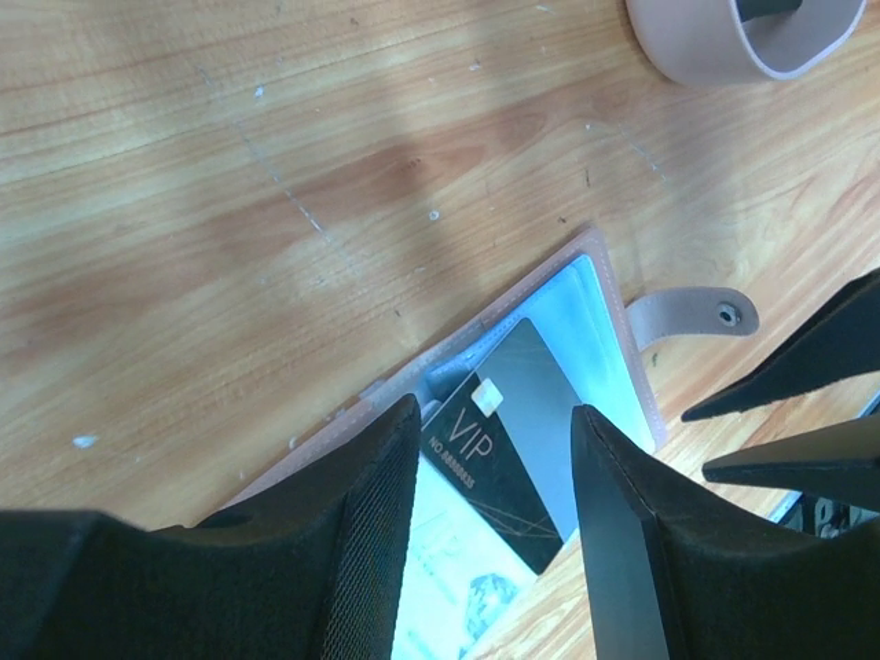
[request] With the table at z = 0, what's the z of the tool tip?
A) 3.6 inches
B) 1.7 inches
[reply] B
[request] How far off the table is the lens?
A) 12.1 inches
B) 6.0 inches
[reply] B
